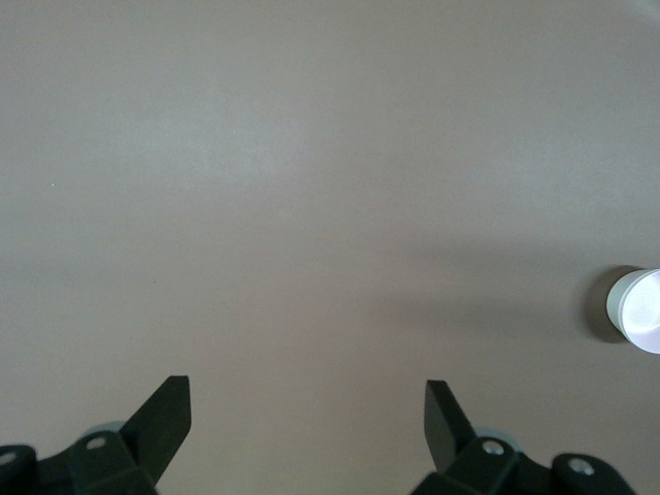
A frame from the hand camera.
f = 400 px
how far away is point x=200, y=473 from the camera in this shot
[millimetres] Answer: 648 millimetres
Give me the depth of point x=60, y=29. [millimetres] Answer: 566 millimetres
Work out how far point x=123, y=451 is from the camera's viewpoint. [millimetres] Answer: 102 millimetres
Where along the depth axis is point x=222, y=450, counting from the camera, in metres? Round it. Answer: 0.64 metres
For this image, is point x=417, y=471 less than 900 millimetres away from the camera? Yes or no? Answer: Yes
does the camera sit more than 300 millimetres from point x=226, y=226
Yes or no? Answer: Yes
